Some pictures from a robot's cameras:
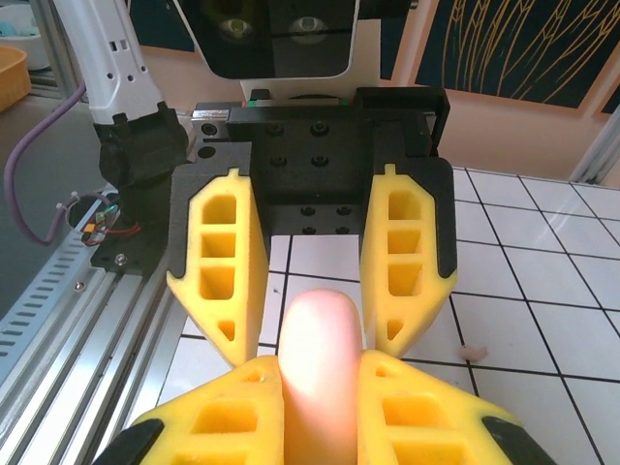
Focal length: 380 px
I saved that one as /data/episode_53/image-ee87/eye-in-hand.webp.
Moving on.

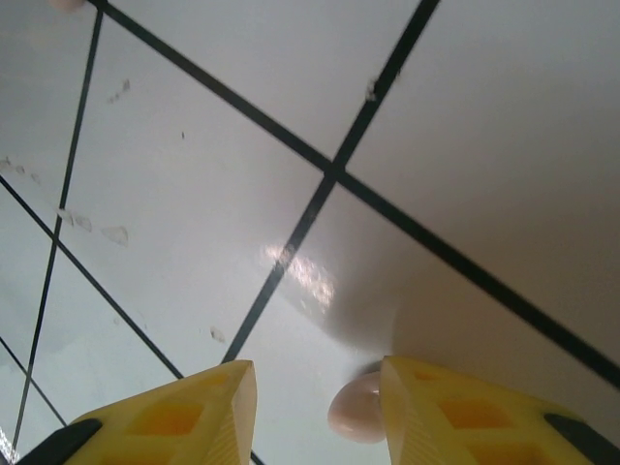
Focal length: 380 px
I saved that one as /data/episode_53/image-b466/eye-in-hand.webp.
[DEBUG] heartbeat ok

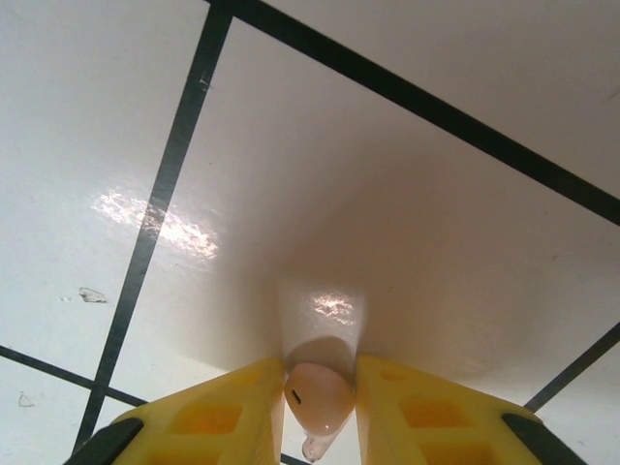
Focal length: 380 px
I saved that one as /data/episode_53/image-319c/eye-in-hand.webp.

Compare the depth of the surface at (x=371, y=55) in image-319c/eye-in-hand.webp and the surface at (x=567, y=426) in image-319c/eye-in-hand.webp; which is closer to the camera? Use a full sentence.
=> The nearer to the camera, of the surface at (x=371, y=55) in image-319c/eye-in-hand.webp and the surface at (x=567, y=426) in image-319c/eye-in-hand.webp, is the surface at (x=371, y=55) in image-319c/eye-in-hand.webp.
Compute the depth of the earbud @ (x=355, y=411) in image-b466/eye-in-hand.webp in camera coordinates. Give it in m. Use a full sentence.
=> The earbud @ (x=355, y=411) in image-b466/eye-in-hand.webp has a depth from the camera of 0.098 m.
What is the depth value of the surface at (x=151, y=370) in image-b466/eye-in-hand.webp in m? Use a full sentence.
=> The camera's distance to the surface at (x=151, y=370) in image-b466/eye-in-hand.webp comes out to 0.153 m.
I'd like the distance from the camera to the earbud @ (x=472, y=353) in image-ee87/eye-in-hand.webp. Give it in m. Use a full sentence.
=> The camera sees the earbud @ (x=472, y=353) in image-ee87/eye-in-hand.webp at a depth of 0.399 m.
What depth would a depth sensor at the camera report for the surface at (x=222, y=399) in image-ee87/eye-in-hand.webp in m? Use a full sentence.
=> The surface at (x=222, y=399) in image-ee87/eye-in-hand.webp appears at a camera distance of 0.070 m.
